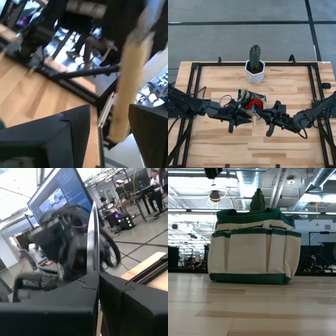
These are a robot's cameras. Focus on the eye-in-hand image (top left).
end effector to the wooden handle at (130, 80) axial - 0.7 cm
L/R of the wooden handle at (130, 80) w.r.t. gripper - Right
